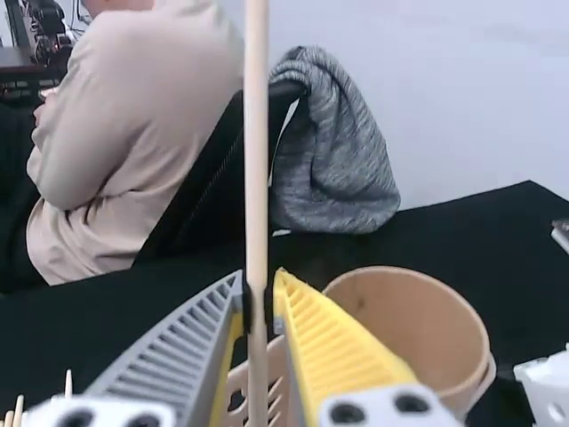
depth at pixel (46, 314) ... 40 cm.
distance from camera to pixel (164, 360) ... 9 cm.
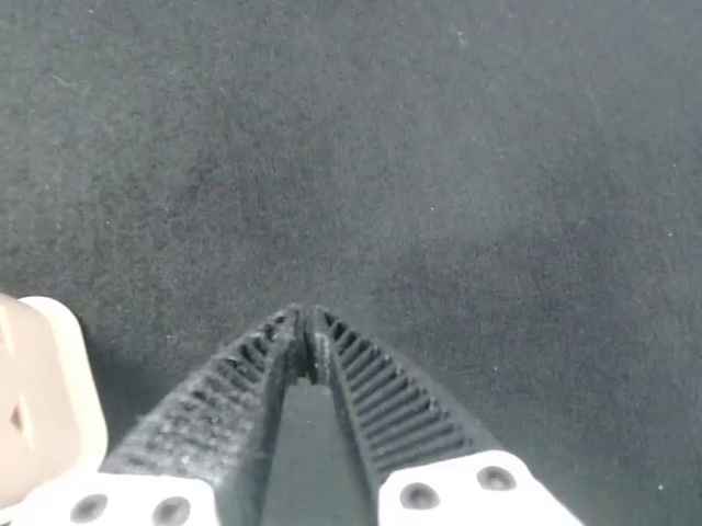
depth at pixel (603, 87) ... 23 cm.
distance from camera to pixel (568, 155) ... 22 cm.
